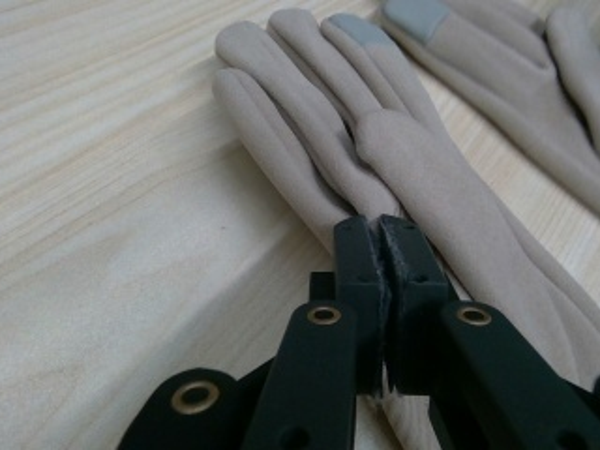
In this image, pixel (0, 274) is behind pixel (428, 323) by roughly 4 cm.
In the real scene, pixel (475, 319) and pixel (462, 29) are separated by 15 cm, point to point.
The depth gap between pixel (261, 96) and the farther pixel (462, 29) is 4 cm.
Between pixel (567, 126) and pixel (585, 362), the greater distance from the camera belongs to pixel (567, 126).
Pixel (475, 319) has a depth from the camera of 7 cm.
